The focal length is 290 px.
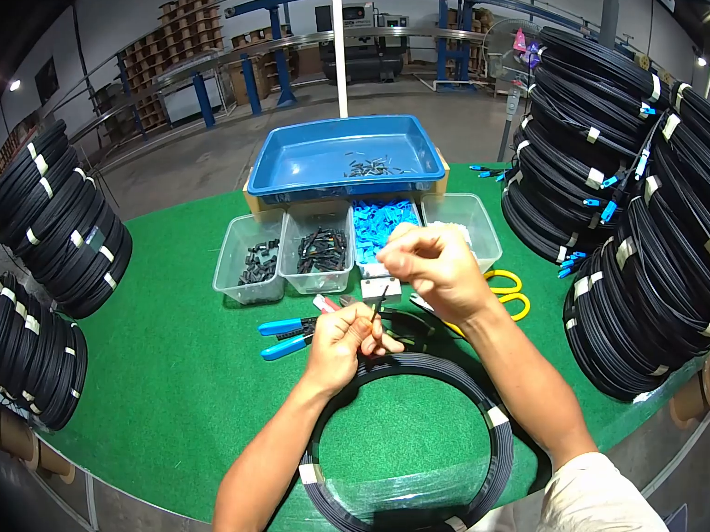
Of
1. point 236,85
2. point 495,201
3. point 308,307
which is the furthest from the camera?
point 236,85

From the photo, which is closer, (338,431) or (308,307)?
(338,431)

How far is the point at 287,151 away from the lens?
625mm

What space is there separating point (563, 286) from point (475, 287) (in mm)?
351

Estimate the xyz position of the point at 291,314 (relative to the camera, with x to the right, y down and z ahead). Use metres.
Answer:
(-0.105, 0.079, 0.458)

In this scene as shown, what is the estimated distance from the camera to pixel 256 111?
333.1 centimetres

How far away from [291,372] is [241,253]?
269 mm

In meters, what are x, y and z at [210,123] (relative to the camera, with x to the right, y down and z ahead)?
(-2.152, -2.074, 3.395)

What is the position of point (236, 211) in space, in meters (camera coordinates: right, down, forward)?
(-0.303, -0.137, 0.672)

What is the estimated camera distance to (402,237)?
0.25 m

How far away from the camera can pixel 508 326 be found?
246 millimetres

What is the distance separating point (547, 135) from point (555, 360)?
369mm

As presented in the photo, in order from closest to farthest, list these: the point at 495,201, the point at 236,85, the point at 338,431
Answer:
the point at 338,431 < the point at 495,201 < the point at 236,85

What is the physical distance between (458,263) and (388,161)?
0.39 meters

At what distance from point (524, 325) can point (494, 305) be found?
222 millimetres

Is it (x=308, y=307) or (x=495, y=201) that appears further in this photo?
(x=495, y=201)

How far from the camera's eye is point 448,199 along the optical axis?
58.0 cm

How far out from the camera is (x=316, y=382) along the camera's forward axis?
0.28 meters

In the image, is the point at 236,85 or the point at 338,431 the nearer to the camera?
the point at 338,431

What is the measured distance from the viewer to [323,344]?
0.932ft

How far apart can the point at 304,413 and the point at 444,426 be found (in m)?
0.19

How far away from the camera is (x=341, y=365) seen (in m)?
0.28

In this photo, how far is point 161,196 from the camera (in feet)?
6.35
